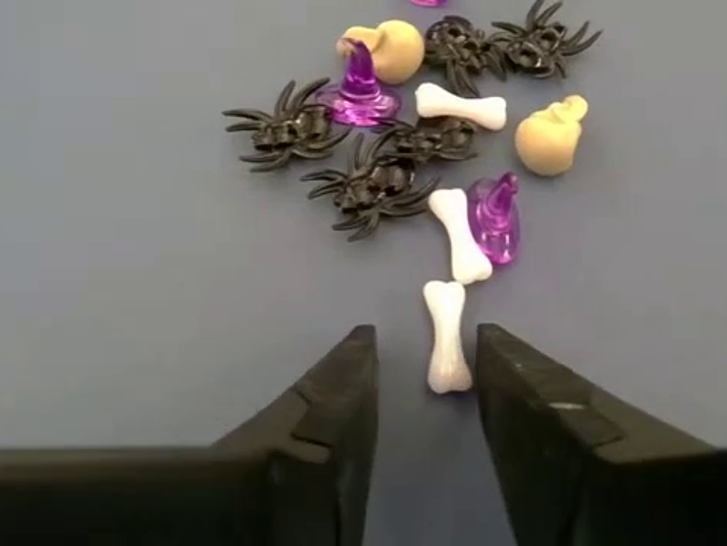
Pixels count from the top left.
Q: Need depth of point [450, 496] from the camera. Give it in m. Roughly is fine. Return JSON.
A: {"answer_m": 0.10}
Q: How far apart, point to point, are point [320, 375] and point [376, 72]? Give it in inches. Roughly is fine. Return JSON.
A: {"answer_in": 4}
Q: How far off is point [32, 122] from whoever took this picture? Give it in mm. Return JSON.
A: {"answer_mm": 135}
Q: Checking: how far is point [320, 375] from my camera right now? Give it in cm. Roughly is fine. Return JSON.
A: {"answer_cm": 8}
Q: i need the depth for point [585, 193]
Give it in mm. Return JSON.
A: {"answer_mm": 125}
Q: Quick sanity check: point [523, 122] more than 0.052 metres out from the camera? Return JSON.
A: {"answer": true}
